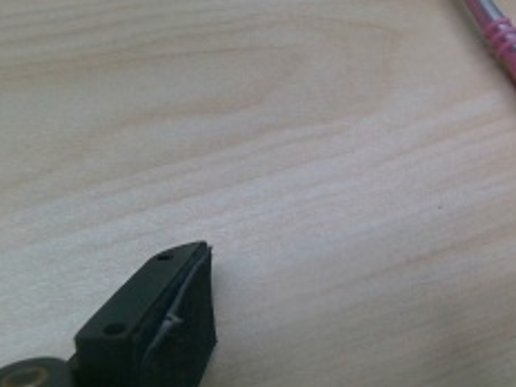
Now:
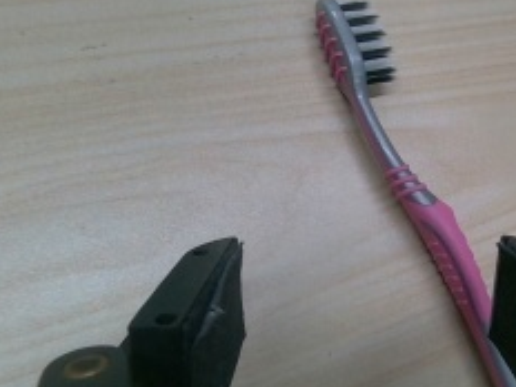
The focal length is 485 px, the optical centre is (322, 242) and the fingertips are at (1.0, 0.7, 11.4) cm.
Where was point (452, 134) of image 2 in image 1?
out of view
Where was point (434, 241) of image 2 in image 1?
out of view
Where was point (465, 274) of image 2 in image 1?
out of view
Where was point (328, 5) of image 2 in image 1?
out of view
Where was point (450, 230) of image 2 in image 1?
out of view
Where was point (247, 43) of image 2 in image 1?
out of view
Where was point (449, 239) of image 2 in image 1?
out of view
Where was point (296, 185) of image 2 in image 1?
[392, 47]
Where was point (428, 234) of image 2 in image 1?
out of view
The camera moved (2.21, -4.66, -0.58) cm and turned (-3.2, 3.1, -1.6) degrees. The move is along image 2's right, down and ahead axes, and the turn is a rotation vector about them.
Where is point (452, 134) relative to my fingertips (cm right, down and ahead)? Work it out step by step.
Same point in image 1: out of view, so can't triangulate
Depth by eye: about 15.5 cm
Right of the camera = (x - centre x) * depth / focal length = (452 - 322) * 15.5 / 485 = 4.2 cm
Down from the camera = (y - centre y) * depth / focal length = (134 - 242) * 15.5 / 485 = -3.5 cm
Offset = (right, down, depth) - fingertips = (4.2, -3.5, 15.5) - (1.0, 0.7, 11.4) = (3.2, -4.2, 4.1) cm
Between the fingers? no
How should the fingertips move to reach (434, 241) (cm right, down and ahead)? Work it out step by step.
Same point in image 1: out of view, so can't triangulate
Depth by eye: about 13.8 cm
Right of the camera = (x - centre x) * depth / focal length = (434 - 322) * 13.8 / 485 = 3.2 cm
Down from the camera = (y - centre y) * depth / focal length = (241 - 242) * 13.8 / 485 = 0.0 cm
Offset = (right, down, depth) - fingertips = (3.2, 0.0, 13.8) - (1.0, 0.7, 11.4) = (2.2, -0.7, 2.4) cm
Between the fingers? no
